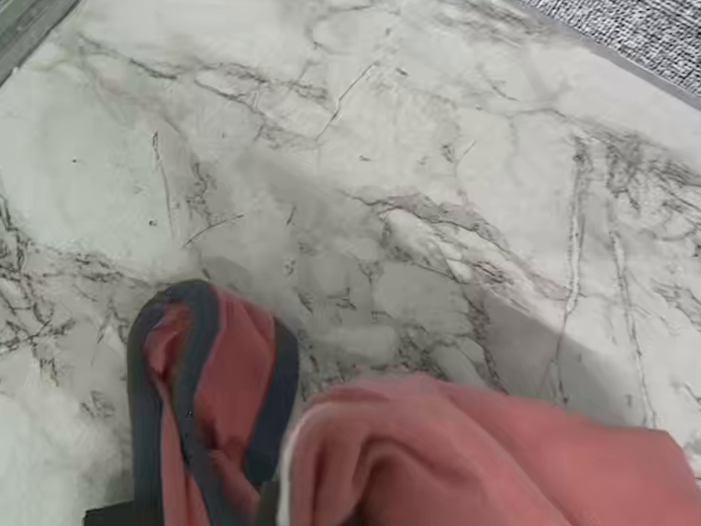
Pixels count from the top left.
Prompt: Estimate how far pixel (94, 408) lies from pixel (233, 401) in the physical scene.
Response: 66 millimetres

Prompt: Check: pixel (149, 72) nearer than 300 millimetres to camera? Reply YES or NO.
Response: NO.

Prompt: Need depth of pixel (285, 27) from the camera.
Response: 397 millimetres from the camera.

Prompt: Which of these is closer to the viewer: pixel (264, 68) or pixel (233, 401)?
Response: Looks like pixel (233, 401).

Prompt: From where this photo was taken, how far away is pixel (14, 256)?
Response: 300 millimetres or so.

Prompt: How far is pixel (270, 249) from where the picture was taken?
Response: Maybe 343 millimetres.

Prompt: What depth does the camera see pixel (94, 408) at?
Response: Approximately 291 millimetres.

